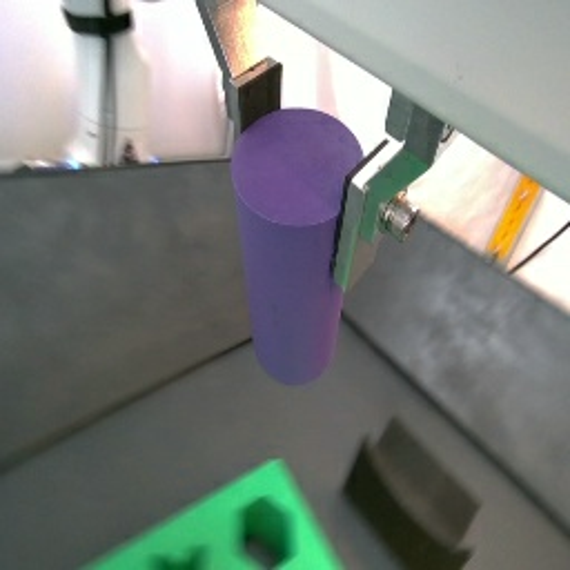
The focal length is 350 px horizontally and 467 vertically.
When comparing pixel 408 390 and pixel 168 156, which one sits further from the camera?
pixel 168 156

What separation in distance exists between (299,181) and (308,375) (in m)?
0.09

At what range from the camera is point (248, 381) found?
48.0 cm

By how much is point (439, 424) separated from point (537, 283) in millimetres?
286

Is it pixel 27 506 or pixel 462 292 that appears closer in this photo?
pixel 27 506

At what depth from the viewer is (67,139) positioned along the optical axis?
0.84 metres

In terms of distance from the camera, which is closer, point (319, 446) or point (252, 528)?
point (252, 528)

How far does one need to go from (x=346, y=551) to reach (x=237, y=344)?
0.811 ft

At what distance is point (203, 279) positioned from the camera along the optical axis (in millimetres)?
487

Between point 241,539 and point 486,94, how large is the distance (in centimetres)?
35.0

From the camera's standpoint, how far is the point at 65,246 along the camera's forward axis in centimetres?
37.8

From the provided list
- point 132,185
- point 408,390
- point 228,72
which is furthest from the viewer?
point 408,390

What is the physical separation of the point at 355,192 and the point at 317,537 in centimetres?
27.7

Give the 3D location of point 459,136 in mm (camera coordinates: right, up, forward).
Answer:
(334, 208, 637)

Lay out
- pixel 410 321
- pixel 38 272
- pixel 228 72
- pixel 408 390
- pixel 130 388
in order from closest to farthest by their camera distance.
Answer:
pixel 228 72, pixel 38 272, pixel 130 388, pixel 408 390, pixel 410 321

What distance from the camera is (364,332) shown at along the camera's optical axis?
24.18 inches

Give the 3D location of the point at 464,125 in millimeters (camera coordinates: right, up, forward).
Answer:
(38, 25, 70)

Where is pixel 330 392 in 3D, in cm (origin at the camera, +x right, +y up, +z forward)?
(7.6, -11.5, 50.6)

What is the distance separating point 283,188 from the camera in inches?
4.79

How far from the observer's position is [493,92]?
0.06 metres

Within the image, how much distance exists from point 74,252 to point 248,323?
0.792 feet

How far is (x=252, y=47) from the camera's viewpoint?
0.13 meters

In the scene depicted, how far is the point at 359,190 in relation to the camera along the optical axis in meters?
0.10
